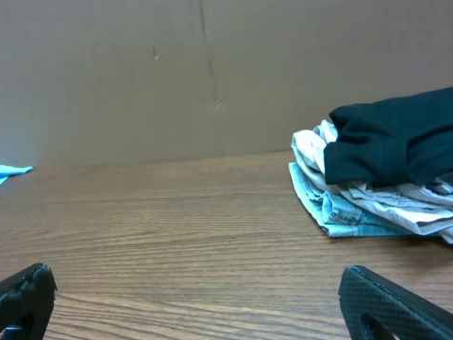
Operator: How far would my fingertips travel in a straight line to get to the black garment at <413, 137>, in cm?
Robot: 30.4
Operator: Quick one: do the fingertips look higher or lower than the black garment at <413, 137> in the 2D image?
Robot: lower
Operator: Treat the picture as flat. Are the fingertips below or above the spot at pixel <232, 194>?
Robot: below
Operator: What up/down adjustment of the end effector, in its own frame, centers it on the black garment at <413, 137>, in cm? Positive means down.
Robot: 2.5
